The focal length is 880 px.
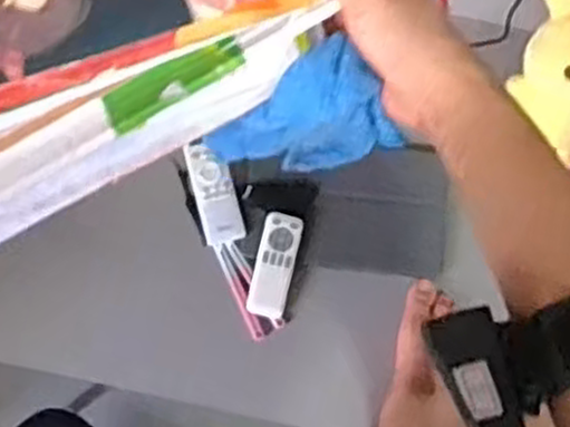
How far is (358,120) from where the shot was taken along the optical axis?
0.475m

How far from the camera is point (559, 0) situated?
1038 millimetres

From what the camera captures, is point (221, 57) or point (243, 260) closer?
point (221, 57)

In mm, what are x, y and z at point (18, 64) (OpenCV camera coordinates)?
(-126, -71, 408)

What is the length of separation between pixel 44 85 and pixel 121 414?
5.066 feet

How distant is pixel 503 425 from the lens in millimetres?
408

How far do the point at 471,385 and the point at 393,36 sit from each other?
166mm

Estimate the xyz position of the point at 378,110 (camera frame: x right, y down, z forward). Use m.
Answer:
(0.050, -0.055, 0.474)

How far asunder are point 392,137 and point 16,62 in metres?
0.205

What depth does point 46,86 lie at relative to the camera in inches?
16.62

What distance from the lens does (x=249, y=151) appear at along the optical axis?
52.1 centimetres

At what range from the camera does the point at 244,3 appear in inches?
16.23

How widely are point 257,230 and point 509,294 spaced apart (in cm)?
70.6

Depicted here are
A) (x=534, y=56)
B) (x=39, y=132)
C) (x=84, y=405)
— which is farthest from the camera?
(x=84, y=405)

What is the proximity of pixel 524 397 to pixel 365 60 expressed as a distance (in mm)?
175

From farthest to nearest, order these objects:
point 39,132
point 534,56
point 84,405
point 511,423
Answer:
1. point 84,405
2. point 534,56
3. point 39,132
4. point 511,423

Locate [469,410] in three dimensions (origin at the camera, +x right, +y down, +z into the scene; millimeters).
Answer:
(83, 89, 408)

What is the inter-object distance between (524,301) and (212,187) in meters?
0.731

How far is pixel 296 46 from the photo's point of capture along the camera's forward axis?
45.1cm

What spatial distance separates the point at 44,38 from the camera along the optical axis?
409 mm

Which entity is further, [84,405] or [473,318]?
[84,405]

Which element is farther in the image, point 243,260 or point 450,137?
point 243,260

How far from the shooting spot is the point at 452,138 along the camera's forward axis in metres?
0.433
